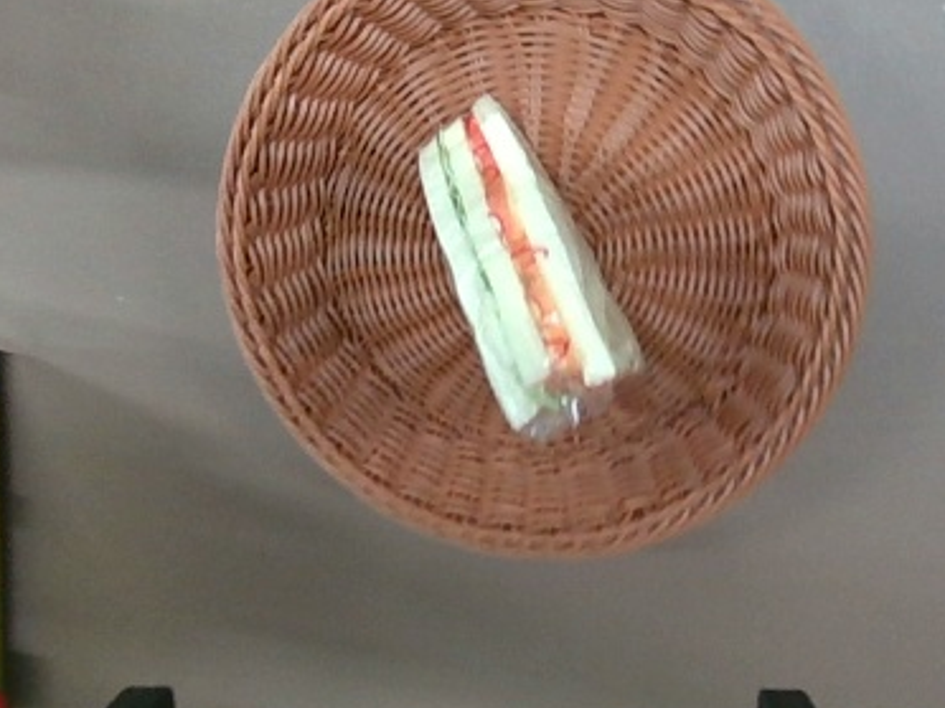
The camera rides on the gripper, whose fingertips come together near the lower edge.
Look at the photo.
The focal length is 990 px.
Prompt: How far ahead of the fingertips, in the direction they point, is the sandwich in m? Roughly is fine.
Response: roughly 0.25 metres

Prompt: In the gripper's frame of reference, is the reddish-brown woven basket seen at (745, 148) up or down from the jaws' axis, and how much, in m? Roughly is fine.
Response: up 0.11 metres

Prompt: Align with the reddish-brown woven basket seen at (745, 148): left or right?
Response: right

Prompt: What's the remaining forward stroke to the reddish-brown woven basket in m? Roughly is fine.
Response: roughly 0.32 metres

